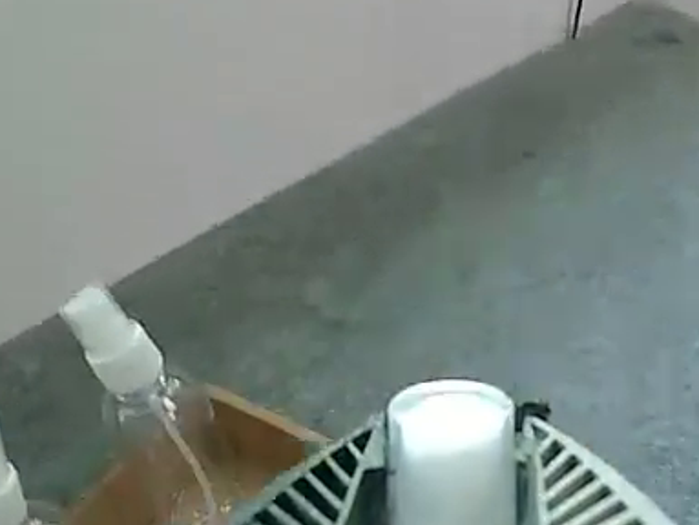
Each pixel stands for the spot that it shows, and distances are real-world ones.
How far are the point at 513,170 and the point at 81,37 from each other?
27.7 cm

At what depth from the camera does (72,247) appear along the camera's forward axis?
1.666ft

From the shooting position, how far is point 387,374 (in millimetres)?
434

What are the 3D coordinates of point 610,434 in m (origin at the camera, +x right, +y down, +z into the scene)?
(0.124, 0.082, 0.381)

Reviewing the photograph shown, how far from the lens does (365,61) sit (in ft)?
1.92

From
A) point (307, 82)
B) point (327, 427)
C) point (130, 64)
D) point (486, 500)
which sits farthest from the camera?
point (307, 82)

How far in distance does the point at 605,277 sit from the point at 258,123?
24.4 cm

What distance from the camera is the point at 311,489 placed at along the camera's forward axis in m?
0.12

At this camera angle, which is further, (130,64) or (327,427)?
(130,64)

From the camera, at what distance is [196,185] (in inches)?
21.36

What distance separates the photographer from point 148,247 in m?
0.54

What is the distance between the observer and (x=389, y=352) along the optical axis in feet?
1.47

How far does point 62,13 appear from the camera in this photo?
1.472 ft

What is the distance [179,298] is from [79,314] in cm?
22.1

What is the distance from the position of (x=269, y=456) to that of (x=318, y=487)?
27.9 cm

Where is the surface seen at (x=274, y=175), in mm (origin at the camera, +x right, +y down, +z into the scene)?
(-51, -59, 577)

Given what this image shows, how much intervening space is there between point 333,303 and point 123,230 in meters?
0.14

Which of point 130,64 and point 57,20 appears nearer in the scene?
point 57,20

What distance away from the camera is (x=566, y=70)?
65.5cm

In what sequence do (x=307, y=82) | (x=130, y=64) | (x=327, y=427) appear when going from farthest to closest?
(x=307, y=82), (x=130, y=64), (x=327, y=427)

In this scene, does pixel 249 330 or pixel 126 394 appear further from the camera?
pixel 249 330

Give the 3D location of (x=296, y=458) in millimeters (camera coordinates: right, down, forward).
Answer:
(-24, 89, 370)

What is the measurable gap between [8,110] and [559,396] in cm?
32.0
